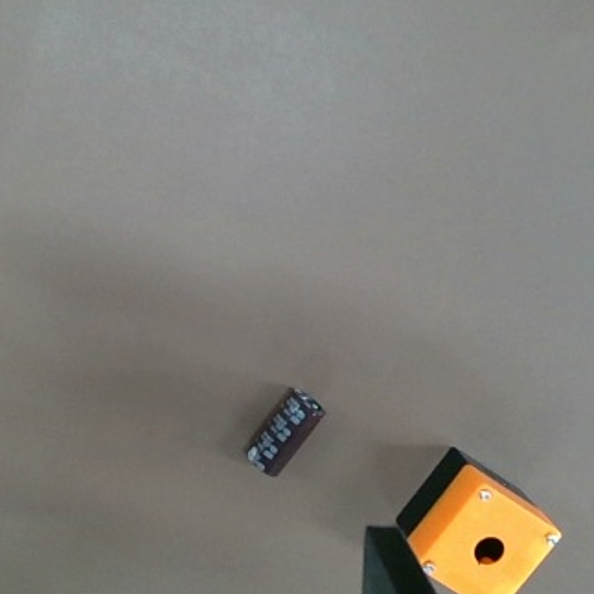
To be in line with the orange box seen at [480, 537], the fingertips should slide 202 mm right.
With respect to the fingers, the small dark block seen at [291, 420] is located on the right.
Along the tool axis, the orange box seen at [480, 537] sits beyond the tool tip by 309 mm.
